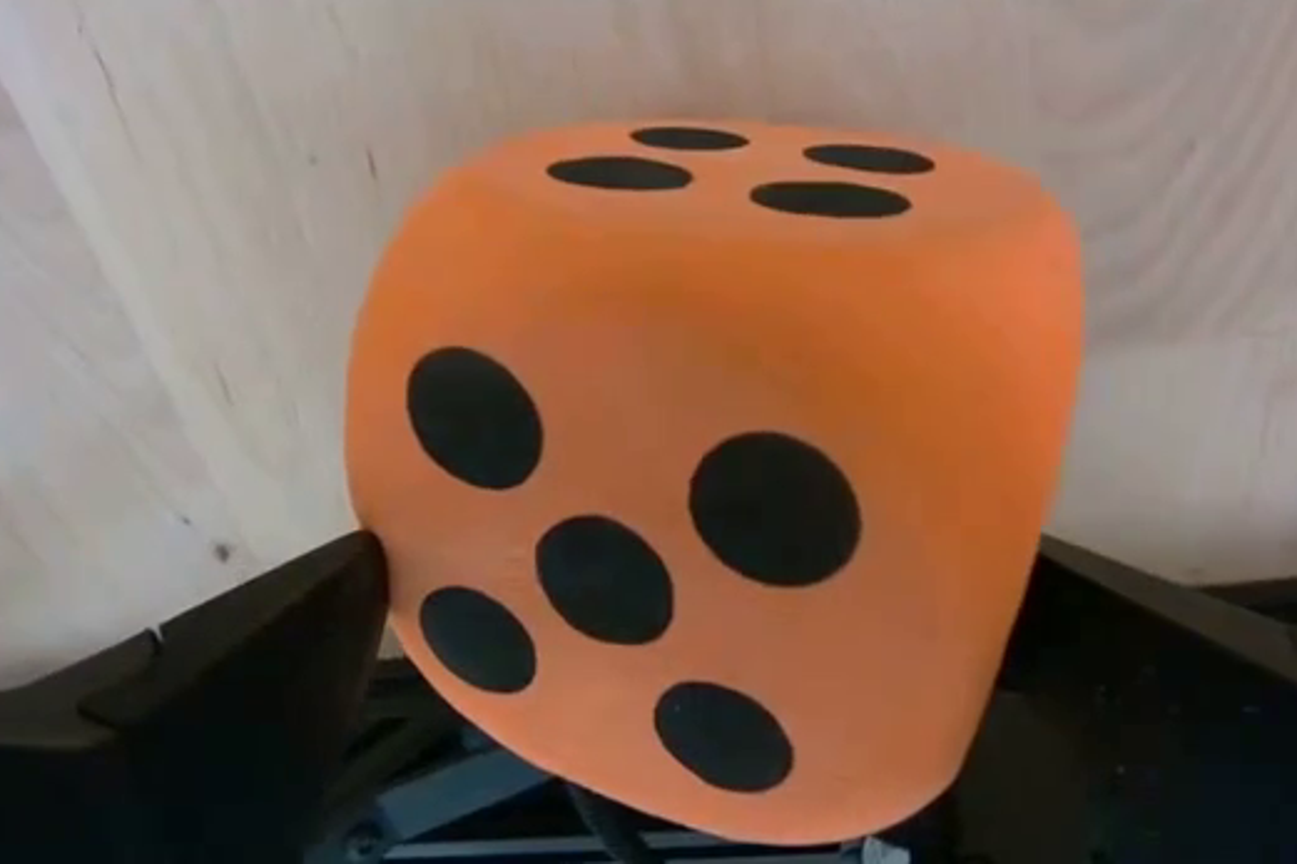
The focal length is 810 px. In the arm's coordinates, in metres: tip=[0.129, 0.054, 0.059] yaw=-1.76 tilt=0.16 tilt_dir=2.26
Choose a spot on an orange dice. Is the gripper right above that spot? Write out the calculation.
Orange dice: pixel (715, 364)
Going straight down, the gripper lands at: (683, 557)
Gap right in the image ~ 0.001 m
Gap up in the image ~ 0.037 m
Image right, in the arm's axes = (cos(yaw), sin(yaw)) = (cos(-1.76), sin(-1.76)) = (-0.188, -0.982)
Image up, in the arm's axes = (-sin(yaw), cos(yaw)) = (0.982, -0.188)
Move = gap right * image right + gap up * image up = 0.001 * (-0.188, -0.982) + 0.037 * (0.982, -0.188) = (0.036, -0.008) m
Target = tip + move = (0.129, 0.054) + (0.036, -0.008) = (0.165, 0.046) m
Length of the move = sqrt(0.036**2 + (-0.008)**2) = 0.037 m
Lined up (within 0.02 m)? 0.037 >= 0.02, so no
